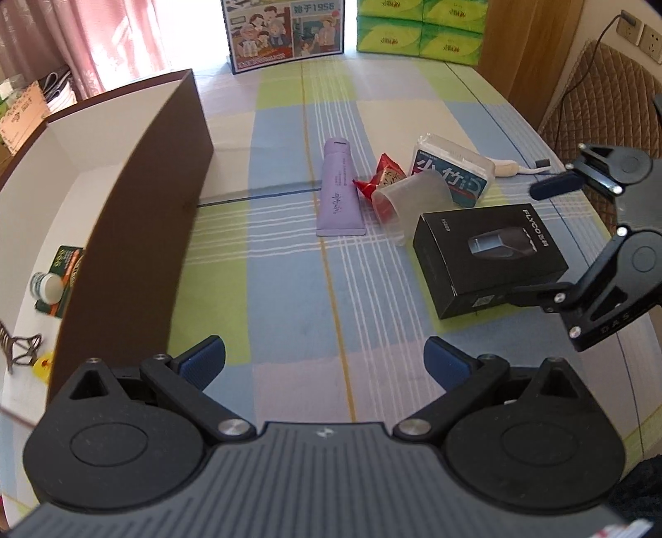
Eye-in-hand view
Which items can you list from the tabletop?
On the table are a purple tube, a small red packet, a translucent cup, a clear plastic case, a white toothbrush-like item, a black FLYCO box, green packs, a picture board and a large open box.
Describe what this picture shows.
A black robot gripper faces a table covered with a cloth, where small household items sit beside a large open box, with another black robot part reaching in from the right.
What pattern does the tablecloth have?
It has a plaid pattern of pastel blue, green and pale blocks crossed by thin lines.
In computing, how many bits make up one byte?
Eight bits
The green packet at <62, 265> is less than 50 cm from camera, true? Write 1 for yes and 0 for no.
1
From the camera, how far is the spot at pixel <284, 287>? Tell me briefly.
The z-distance from the camera to the spot at pixel <284, 287> is 25.9 cm.
